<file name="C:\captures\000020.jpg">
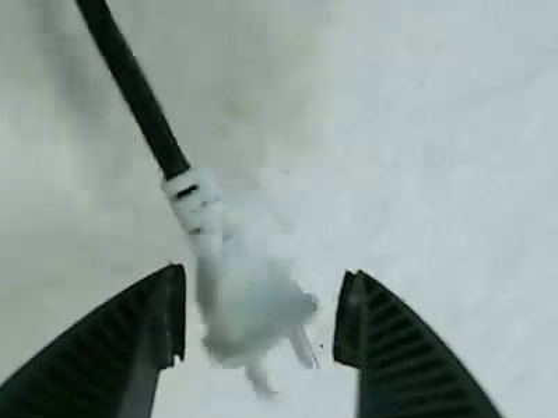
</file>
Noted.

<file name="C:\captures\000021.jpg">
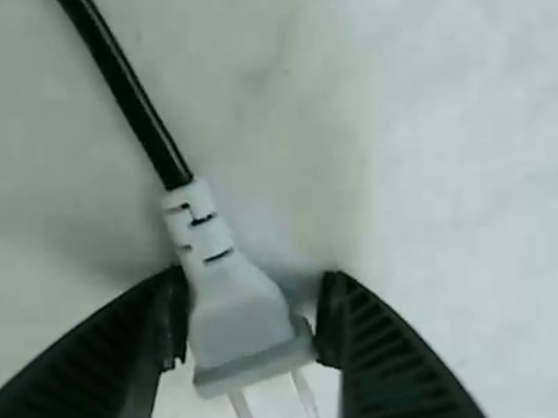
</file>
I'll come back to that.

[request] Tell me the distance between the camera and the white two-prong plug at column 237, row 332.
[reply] about 4.5in
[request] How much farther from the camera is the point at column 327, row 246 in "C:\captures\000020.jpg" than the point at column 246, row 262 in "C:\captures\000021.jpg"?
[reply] 1.7in
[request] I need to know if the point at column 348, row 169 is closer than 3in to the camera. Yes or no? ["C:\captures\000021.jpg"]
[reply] no
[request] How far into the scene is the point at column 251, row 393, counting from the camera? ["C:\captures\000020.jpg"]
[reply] about 7.0in
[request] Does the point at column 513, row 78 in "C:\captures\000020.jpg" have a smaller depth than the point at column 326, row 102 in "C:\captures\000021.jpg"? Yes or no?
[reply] no
